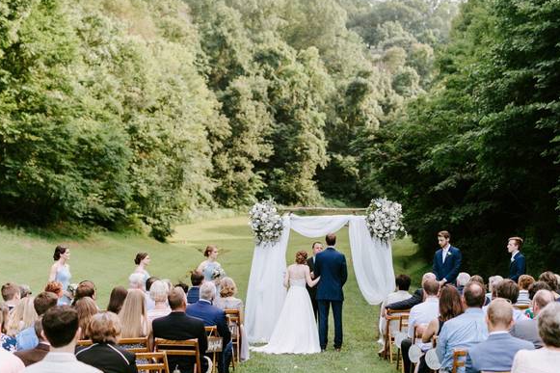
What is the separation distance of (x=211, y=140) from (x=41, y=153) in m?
20.3

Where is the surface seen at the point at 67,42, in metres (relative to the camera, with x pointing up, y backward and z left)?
(5.90, -27.64, 8.72)

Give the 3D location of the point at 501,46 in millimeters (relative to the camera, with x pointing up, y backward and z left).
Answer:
(3893, -18457, -6179)

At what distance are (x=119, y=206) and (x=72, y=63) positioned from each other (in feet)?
27.6

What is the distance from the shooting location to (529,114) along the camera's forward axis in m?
17.3

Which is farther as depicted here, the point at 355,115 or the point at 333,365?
the point at 355,115

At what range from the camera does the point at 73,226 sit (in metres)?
30.8

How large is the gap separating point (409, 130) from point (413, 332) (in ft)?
51.7

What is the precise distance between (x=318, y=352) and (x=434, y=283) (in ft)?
13.8

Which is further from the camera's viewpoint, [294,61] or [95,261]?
[294,61]

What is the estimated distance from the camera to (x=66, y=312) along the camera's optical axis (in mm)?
4118

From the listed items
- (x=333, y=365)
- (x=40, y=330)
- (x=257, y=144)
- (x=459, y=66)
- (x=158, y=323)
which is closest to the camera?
(x=40, y=330)

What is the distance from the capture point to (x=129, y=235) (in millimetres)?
33851

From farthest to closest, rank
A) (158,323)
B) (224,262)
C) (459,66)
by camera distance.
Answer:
(224,262) → (459,66) → (158,323)

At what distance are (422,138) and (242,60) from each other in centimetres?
3126

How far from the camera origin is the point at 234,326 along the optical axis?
34.9ft

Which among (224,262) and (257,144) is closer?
(224,262)

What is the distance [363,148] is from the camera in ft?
82.2

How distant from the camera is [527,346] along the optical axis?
5378mm

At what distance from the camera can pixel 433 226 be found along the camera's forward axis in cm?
2248

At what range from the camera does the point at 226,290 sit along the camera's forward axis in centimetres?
1031

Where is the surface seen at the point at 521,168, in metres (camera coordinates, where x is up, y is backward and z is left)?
(0.50, -18.20, -6.67)

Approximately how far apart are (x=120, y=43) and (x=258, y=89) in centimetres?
1868
